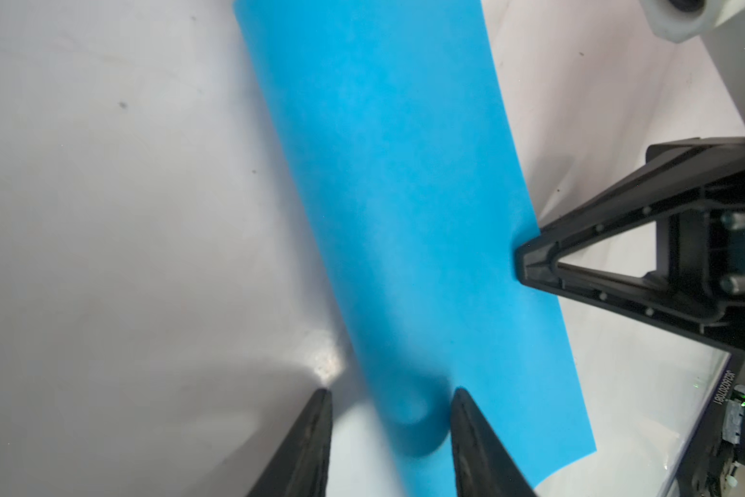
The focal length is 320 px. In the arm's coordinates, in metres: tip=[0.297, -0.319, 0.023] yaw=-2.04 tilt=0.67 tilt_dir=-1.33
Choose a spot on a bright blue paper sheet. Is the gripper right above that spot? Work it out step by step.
Bright blue paper sheet: at (369, 47)
Where the gripper would land: (376, 399)
Error right in the picture ≈ -0.008 m
Error up in the picture ≈ 0.095 m
Picture right, in the arm's axes = (cos(yaw), sin(yaw)) = (cos(-2.04), sin(-2.04)) = (-0.452, -0.892)
Picture up, in the arm's axes = (-sin(yaw), cos(yaw)) = (0.892, -0.452)
Move = error right * picture right + error up * picture up = -0.008 * (-0.452, -0.892) + 0.095 * (0.892, -0.452) = (0.088, -0.036) m
New position = tip + move = (0.297, -0.319) + (0.088, -0.036) = (0.385, -0.355) m
Distance to move = sqrt(0.088^2 + (-0.036)^2) = 0.095 m
Lined up (within 0.02 m)? 0.095 >= 0.02, so no
